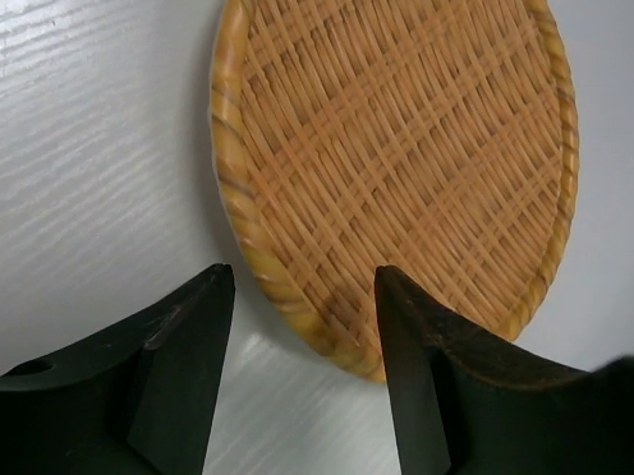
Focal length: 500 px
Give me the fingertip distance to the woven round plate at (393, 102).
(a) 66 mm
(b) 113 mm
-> a
